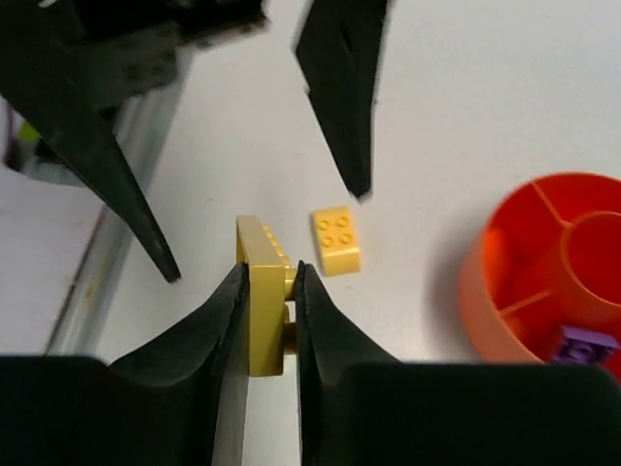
(1) Estimate the camera's range to pixel (209, 437).
(A) 3.2 cm
(B) 4.6 cm
(C) 6.5 cm
Solution: (C)
(2) Estimate the camera's range to pixel (349, 75).
(A) 9.8 cm
(B) 5.5 cm
(C) 17.2 cm
(D) 3.1 cm
Solution: (C)
(3) Estimate the camera's range to pixel (620, 273).
(A) 31.7 cm
(B) 16.5 cm
Solution: (A)
(4) Estimate the camera's range to pixel (245, 109).
(A) 29.4 cm
(B) 49.4 cm
Solution: (B)
(5) Estimate the camera's range to pixel (486, 162).
(A) 23.0 cm
(B) 45.7 cm
Solution: (B)
(6) Estimate the camera's range to pixel (438, 311).
(A) 40.1 cm
(B) 20.2 cm
Solution: (A)
(7) Estimate depth: pixel (61, 115).
(A) 7.2 cm
(B) 3.9 cm
(C) 13.3 cm
(D) 2.1 cm
Solution: (C)
(8) Estimate the distance that separates pixel (349, 75) and pixel (61, 115).
(A) 9.7 cm
(B) 3.9 cm
(C) 6.1 cm
(D) 2.4 cm
Solution: (A)
